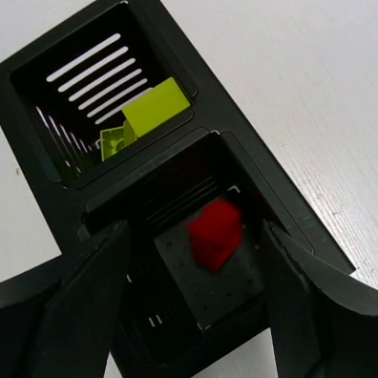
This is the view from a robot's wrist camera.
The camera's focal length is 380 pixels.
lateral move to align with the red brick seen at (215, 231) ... Right: 1 centimetre.
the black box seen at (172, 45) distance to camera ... 19 centimetres.
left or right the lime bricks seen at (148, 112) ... Left.
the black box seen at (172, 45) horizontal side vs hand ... Left.
